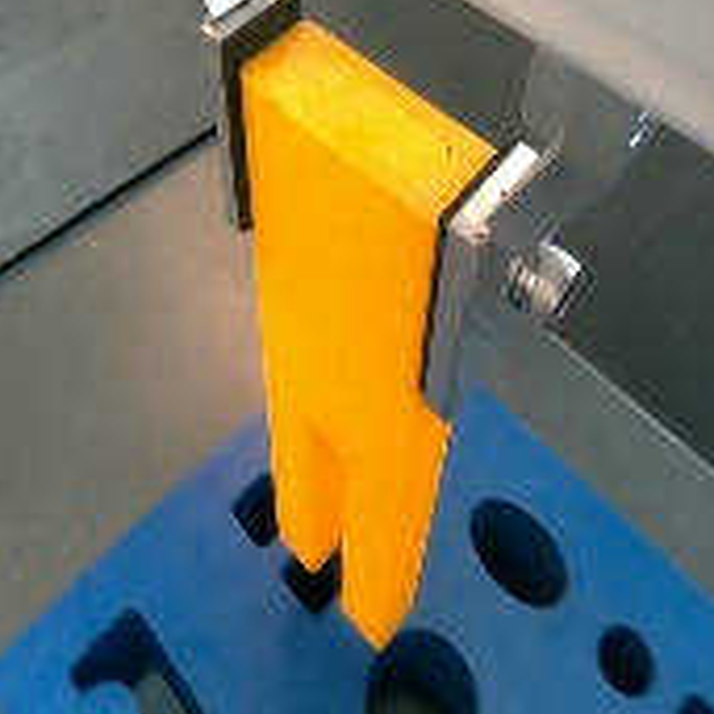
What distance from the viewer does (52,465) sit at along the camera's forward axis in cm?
33.7

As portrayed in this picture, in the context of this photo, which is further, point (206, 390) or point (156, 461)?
point (206, 390)

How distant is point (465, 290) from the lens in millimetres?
112

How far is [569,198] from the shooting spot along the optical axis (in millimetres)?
104

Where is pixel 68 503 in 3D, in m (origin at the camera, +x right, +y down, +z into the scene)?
(-0.149, 0.057, 0.326)

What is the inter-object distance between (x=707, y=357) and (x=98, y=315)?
34.5cm

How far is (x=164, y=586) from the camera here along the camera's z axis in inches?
10.00

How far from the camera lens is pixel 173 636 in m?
0.244

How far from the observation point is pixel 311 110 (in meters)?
0.126

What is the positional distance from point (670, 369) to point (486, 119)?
16.0 cm

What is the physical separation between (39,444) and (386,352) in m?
0.274

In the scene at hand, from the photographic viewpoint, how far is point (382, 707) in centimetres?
28.1

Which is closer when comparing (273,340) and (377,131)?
(377,131)

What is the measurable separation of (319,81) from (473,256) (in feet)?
0.146

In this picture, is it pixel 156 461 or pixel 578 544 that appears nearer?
pixel 578 544

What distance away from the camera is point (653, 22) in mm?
72

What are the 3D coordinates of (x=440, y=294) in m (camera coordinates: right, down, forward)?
(0.015, -0.008, 0.117)

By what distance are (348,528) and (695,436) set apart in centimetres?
25.7

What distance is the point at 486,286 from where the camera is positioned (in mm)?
111

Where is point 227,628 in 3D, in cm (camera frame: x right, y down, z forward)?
(-5.0, 7.9, 24.7)

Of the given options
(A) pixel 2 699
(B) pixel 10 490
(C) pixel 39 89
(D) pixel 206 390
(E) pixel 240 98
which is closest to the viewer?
(E) pixel 240 98

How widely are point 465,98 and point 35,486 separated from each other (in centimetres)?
31.3

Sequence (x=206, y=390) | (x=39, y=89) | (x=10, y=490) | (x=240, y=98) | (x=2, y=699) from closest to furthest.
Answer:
(x=240, y=98)
(x=2, y=699)
(x=10, y=490)
(x=206, y=390)
(x=39, y=89)
